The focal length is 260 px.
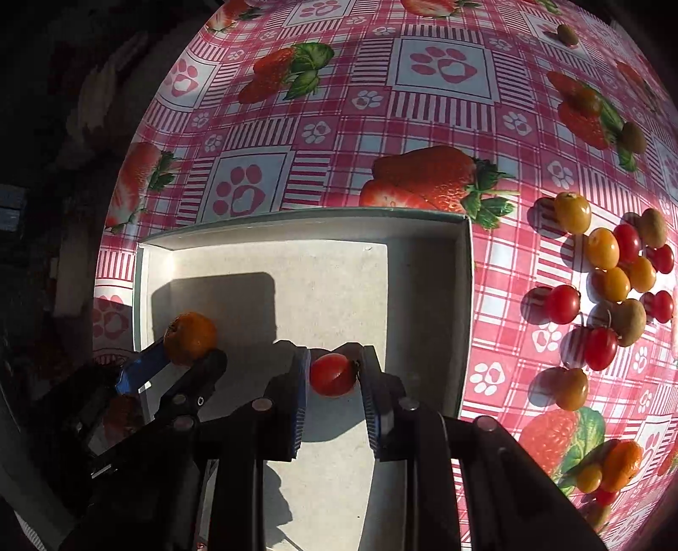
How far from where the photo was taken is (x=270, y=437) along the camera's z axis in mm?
67

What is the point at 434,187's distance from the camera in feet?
0.409

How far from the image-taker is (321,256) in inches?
5.59

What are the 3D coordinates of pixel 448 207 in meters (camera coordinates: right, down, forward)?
(0.061, -0.043, 0.122)

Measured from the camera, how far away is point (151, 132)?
165 millimetres

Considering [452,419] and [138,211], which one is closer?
[452,419]

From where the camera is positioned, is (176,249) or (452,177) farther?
(176,249)

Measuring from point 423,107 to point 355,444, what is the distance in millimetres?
205

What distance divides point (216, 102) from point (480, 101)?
8.68 inches

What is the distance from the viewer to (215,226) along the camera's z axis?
0.132m

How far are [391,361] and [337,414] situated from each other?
44 mm

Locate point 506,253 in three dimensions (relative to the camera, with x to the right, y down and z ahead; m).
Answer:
(0.089, -0.018, 0.111)

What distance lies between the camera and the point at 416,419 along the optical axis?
6.9cm

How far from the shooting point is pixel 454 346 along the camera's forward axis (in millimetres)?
106

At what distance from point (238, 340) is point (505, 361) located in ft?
0.515

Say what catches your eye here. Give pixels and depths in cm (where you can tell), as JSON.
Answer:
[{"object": "tray", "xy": [297, 222], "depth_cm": 12.0}, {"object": "mandarin", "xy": [191, 332], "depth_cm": 14.0}, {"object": "strawberry-print tablecloth", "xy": [440, 63]}, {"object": "red cherry tomato", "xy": [331, 377], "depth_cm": 11.2}]

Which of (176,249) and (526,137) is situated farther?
(176,249)

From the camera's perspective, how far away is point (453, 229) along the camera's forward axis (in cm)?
9.9
